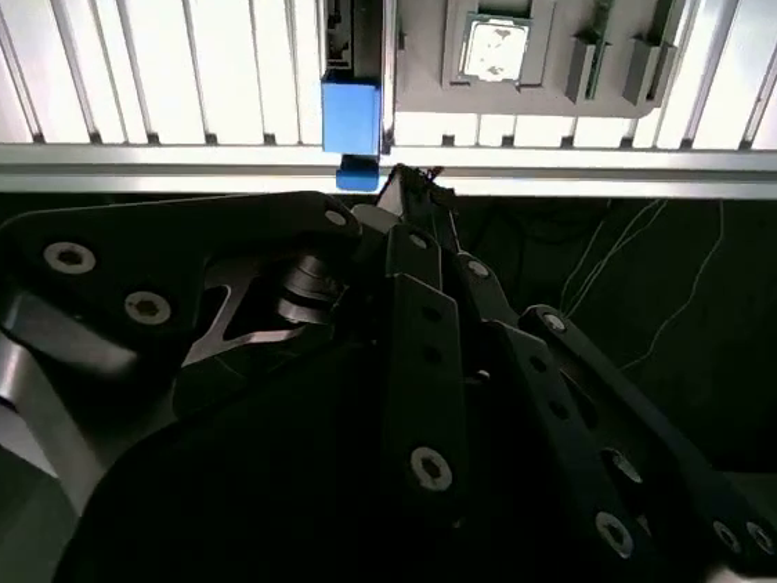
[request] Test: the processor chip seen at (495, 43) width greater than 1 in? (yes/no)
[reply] yes
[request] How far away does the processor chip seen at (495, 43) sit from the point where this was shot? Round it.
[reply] approximately 31 cm
